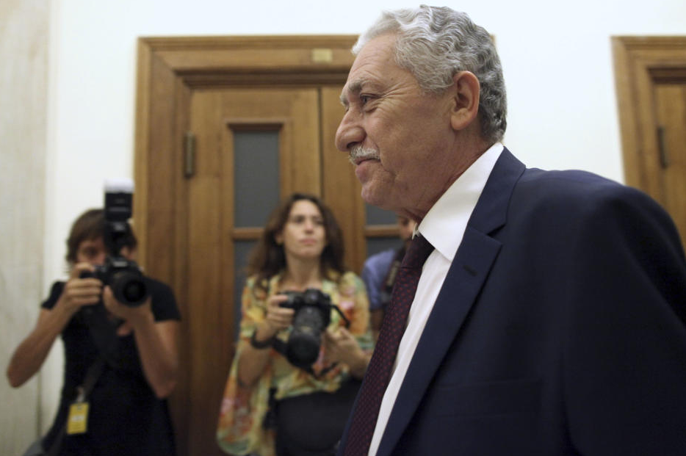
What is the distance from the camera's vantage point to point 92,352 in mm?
1489

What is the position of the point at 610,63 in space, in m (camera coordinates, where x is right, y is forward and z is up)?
(1.06, 2.13, 0.65)

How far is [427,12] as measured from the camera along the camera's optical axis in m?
0.84

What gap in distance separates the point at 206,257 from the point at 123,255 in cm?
55

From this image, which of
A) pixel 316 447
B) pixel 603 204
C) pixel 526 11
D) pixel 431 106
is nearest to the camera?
pixel 603 204

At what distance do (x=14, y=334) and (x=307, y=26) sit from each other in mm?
1554

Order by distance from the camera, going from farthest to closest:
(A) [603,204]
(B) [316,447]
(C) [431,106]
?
(B) [316,447] → (C) [431,106] → (A) [603,204]

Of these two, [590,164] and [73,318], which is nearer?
[73,318]

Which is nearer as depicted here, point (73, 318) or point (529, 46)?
point (73, 318)

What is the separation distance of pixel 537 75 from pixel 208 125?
1275mm

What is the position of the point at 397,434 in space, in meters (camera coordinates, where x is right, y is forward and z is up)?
(0.06, 0.64, -0.24)

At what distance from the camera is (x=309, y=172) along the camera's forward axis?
7.05 feet

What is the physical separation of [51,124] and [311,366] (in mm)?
1382

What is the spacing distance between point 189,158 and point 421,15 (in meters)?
1.44

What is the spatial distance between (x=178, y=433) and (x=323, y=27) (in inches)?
64.4

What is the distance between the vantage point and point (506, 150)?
808 mm

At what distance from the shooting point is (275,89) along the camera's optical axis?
217 centimetres

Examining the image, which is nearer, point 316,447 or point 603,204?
point 603,204

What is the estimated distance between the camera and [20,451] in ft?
5.96

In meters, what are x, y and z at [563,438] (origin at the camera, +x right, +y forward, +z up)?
(0.23, 0.57, -0.22)

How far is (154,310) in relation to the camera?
1638 mm

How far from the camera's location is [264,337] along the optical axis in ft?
5.17

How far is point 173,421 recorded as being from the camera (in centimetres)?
195
